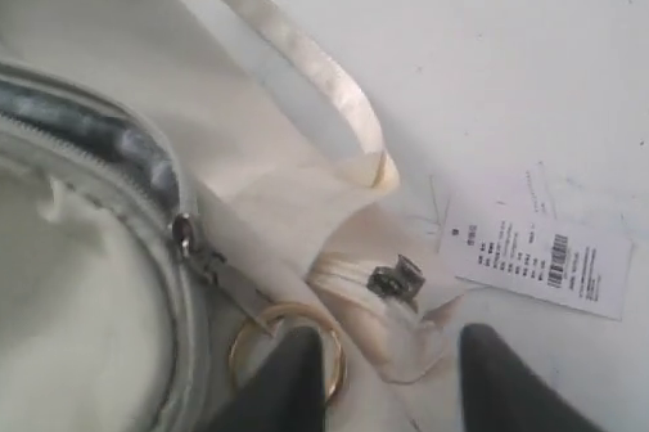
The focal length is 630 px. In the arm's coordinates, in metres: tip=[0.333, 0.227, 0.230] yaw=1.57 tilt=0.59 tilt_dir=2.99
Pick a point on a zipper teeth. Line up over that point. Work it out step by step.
Zipper teeth: at (5, 124)
Going straight down, the gripper lands at: (332, 365)
Offset right in the image: about -0.091 m
Offset up in the image: about 0.060 m
Image right, in the arm's axes = (cos(yaw), sin(yaw)) = (cos(1.57), sin(1.57)) = (0.001, 1.000)
Image up, in the arm's axes = (-sin(yaw), cos(yaw)) = (-1.000, 0.001)
Move = offset right * image right + offset up * image up = -0.091 * (0.001, 1.000) + 0.060 * (-1.000, 0.001) = (-0.060, -0.091) m
Goal = tip + move = (0.333, 0.227) + (-0.060, -0.091) = (0.273, 0.136) m
Distance to move = sqrt((-0.060)^2 + (-0.091)^2) = 0.109 m
Lined up already (within 0.02 m)? 0.109 >= 0.02, so no
